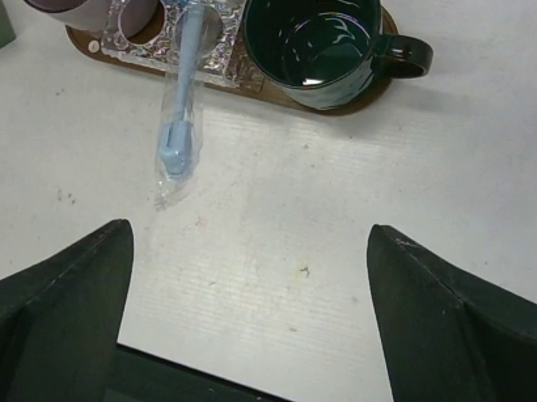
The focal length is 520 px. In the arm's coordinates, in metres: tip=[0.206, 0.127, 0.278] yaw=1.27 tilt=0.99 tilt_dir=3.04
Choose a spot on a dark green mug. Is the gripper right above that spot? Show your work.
Dark green mug: pixel (314, 36)
Spot straight below the gripper: (354, 222)
Error right in the picture ≈ -0.024 m
Error up in the picture ≈ 0.144 m
Picture right, in the arm's axes = (cos(yaw), sin(yaw)) = (cos(1.27), sin(1.27)) = (0.296, 0.955)
Picture up, in the arm's axes = (-sin(yaw), cos(yaw)) = (-0.955, 0.296)
Move = error right × picture right + error up × picture up = -0.024 × (0.296, 0.955) + 0.144 × (-0.955, 0.296) = (-0.145, 0.020) m
Goal = tip + move = (0.206, 0.127) + (-0.145, 0.020) = (0.061, 0.147) m
Length of the move = √((-0.145)² + 0.020²) = 0.146 m
Lined up (within 0.02 m)? 0.146 ≥ 0.02, so no
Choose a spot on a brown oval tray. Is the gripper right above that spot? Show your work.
Brown oval tray: pixel (363, 101)
Spot straight below the gripper: (354, 222)
Error right in the picture ≈ 0.012 m
Error up in the picture ≈ 0.093 m
Picture right, in the arm's axes = (cos(yaw), sin(yaw)) = (cos(1.27), sin(1.27)) = (0.296, 0.955)
Picture up, in the arm's axes = (-sin(yaw), cos(yaw)) = (-0.955, 0.296)
Move = error right × picture right + error up × picture up = 0.012 × (0.296, 0.955) + 0.093 × (-0.955, 0.296) = (-0.085, 0.039) m
Goal = tip + move = (0.206, 0.127) + (-0.085, 0.039) = (0.121, 0.166) m
Length of the move = √((-0.085)² + 0.039²) = 0.094 m
Lined up (within 0.02 m)? 0.094 ≥ 0.02, so no
